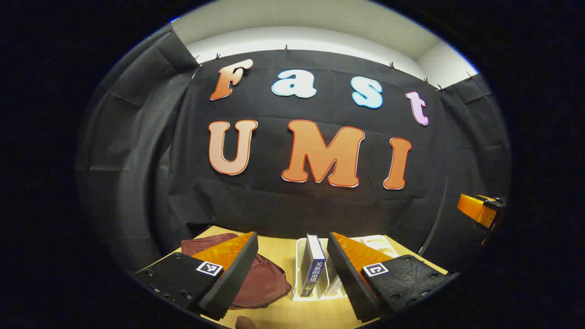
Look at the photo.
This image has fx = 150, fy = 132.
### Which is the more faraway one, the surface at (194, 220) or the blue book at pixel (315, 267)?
surface at (194, 220)

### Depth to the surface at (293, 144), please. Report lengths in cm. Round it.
69

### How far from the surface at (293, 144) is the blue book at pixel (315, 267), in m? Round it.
0.58

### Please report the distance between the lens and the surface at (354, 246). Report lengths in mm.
101

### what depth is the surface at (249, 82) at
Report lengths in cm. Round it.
71

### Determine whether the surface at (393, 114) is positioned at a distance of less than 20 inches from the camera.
no

